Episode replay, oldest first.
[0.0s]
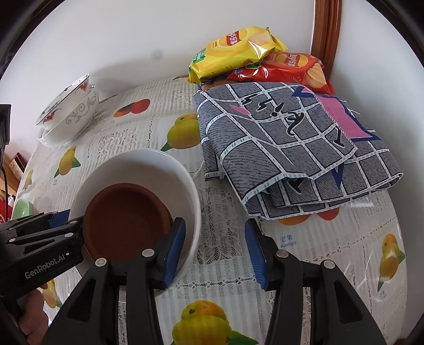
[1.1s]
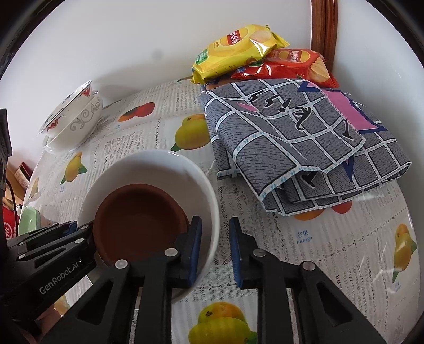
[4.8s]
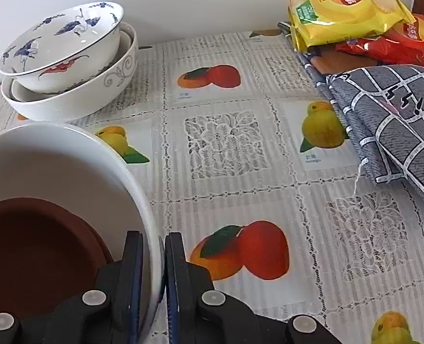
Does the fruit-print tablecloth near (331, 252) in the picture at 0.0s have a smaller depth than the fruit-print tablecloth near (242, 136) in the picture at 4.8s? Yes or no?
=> Yes.
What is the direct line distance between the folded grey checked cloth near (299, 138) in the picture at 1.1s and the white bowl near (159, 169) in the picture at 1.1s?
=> 14.2 cm.
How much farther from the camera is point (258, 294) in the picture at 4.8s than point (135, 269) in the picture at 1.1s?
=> 15.6 cm.
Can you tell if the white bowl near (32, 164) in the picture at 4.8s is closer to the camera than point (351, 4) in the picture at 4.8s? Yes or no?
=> Yes.
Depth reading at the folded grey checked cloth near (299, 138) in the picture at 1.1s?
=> 15.1 cm.
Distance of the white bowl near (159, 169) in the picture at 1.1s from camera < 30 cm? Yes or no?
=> Yes.
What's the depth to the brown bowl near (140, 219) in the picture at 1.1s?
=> 11.2 cm.
